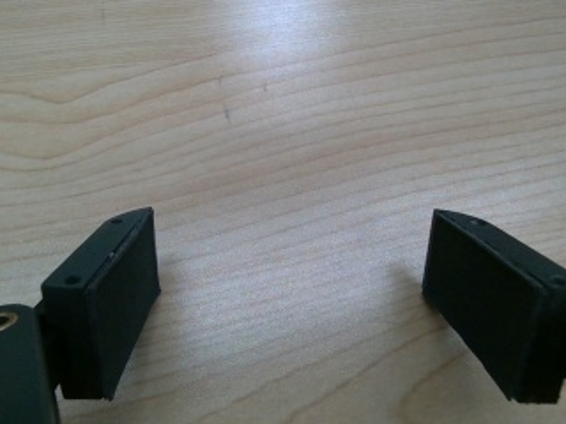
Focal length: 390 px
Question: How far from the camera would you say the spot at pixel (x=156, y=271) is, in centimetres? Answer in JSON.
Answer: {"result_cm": 10.2}

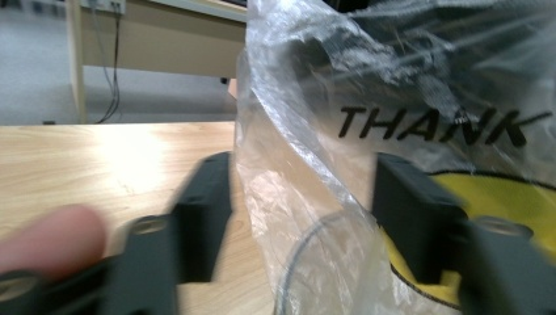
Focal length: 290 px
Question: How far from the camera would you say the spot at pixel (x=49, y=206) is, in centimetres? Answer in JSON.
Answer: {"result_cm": 28.8}

